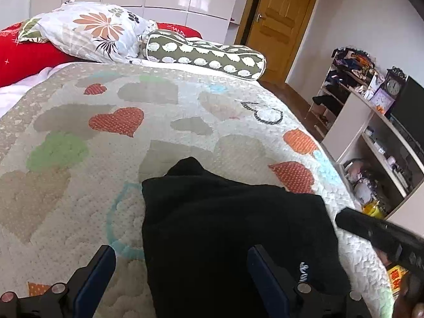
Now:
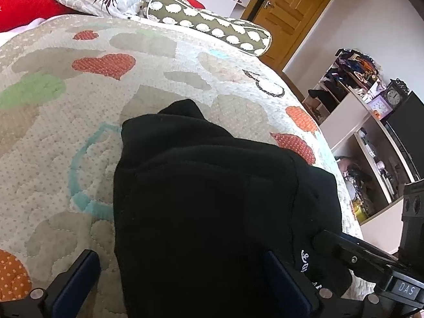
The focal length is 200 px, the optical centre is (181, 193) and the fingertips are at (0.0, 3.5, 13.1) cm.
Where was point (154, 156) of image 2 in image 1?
[171, 212]
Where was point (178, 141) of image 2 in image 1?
[188, 196]
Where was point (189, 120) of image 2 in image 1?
[193, 180]
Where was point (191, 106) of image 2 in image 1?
[195, 164]
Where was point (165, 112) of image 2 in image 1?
[174, 173]
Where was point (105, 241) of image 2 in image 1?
[140, 276]
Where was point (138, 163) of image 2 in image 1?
[159, 219]
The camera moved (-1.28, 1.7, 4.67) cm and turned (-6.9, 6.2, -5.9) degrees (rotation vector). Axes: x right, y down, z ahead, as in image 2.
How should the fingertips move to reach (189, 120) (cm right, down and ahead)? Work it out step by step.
Same point in image 1: (193, 180)
Lens distortion: too large to triangulate
Estimated depth: about 13.3 cm
Right of the camera: about 0.6 cm
Down from the camera: about -5.1 cm
Offset = (right, down, depth) - fingertips = (0.6, -5.1, 13.3) - (0.0, 3.5, 13.1) = (0.6, -8.6, 0.2) cm
If I closed now, would that point be between the fingertips? no
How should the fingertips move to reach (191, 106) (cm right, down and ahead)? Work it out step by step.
Same point in image 1: (195, 164)
Lens distortion: too large to triangulate
Estimated depth: about 15.5 cm
Right of the camera: about 0.8 cm
Down from the camera: about -7.3 cm
Offset = (right, down, depth) - fingertips = (0.8, -7.3, 15.5) - (0.0, 3.5, 13.1) = (0.8, -10.8, 2.4) cm
If I closed now, would that point be between the fingertips? no
